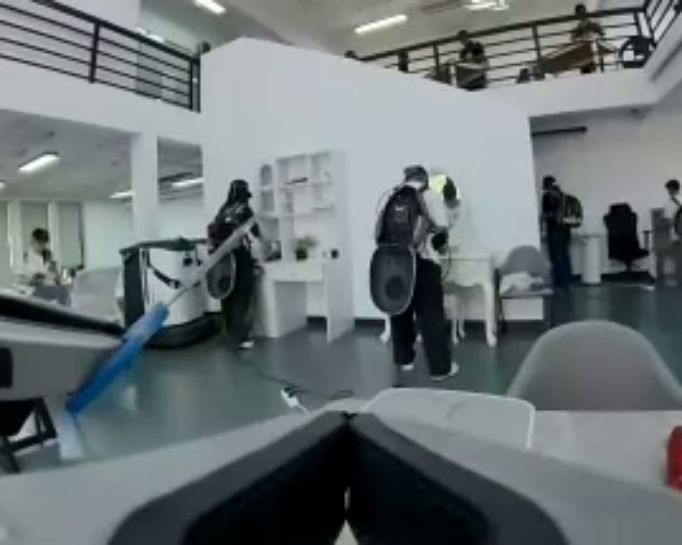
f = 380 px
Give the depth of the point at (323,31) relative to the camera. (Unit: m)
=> Maybe 7.14 metres.
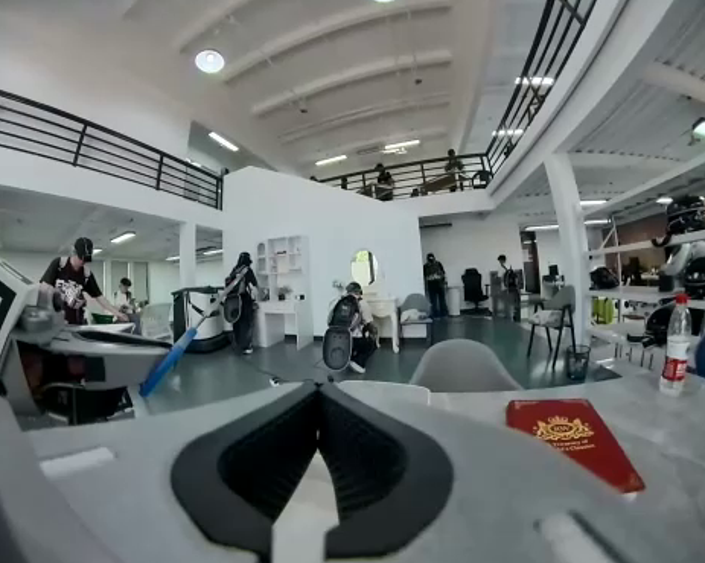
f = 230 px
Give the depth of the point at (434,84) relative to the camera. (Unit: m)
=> Maybe 4.72 metres.
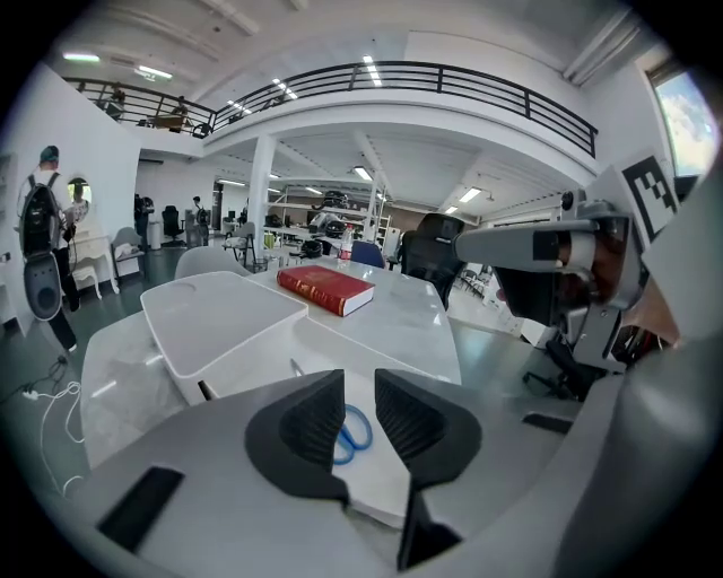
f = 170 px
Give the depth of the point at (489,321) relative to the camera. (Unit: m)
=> Maybe 2.85 metres.
